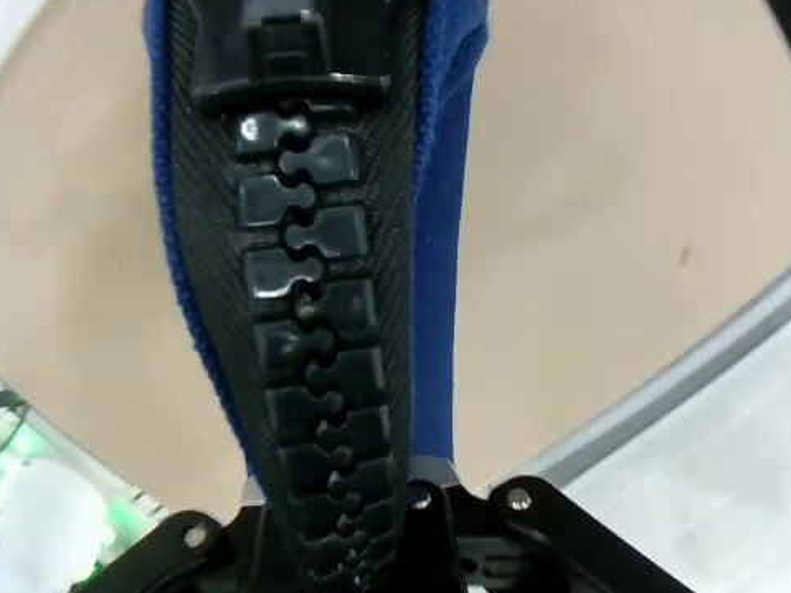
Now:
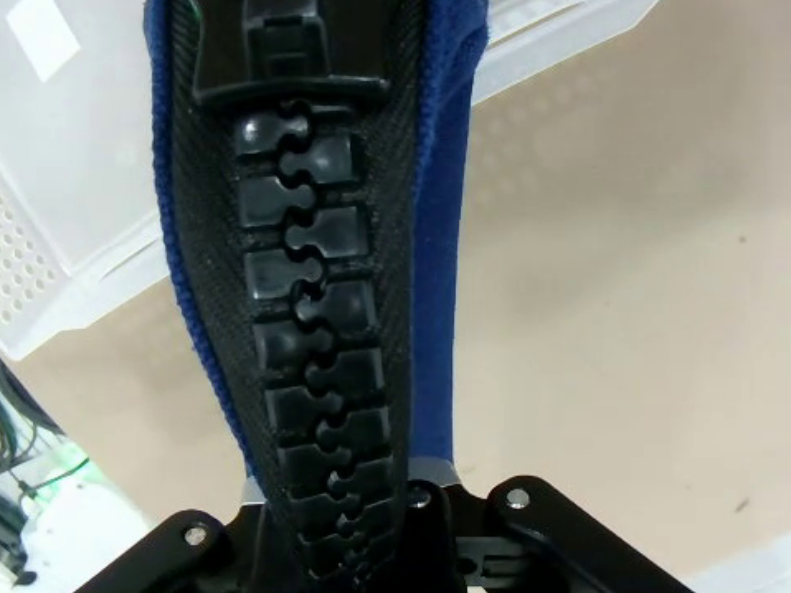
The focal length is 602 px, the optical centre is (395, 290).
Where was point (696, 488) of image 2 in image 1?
[608, 241]
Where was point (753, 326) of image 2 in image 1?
[586, 33]
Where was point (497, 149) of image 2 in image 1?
out of view
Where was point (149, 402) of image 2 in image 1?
[37, 275]
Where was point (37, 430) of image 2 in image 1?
out of view
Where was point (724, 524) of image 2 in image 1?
[658, 282]
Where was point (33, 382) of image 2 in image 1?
out of view
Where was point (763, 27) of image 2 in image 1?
out of view
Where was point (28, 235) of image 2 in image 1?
out of view
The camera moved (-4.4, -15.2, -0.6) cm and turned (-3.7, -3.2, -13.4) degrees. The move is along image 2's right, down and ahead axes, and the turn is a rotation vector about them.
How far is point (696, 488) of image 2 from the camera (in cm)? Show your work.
Same point in image 1: (608, 241)
Lens distortion: too large to triangulate
Depth by eye ≈ 35.5 cm
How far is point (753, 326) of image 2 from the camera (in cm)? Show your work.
Same point in image 1: (586, 33)
Lens distortion: too large to triangulate
Depth by eye ≈ 29.5 cm
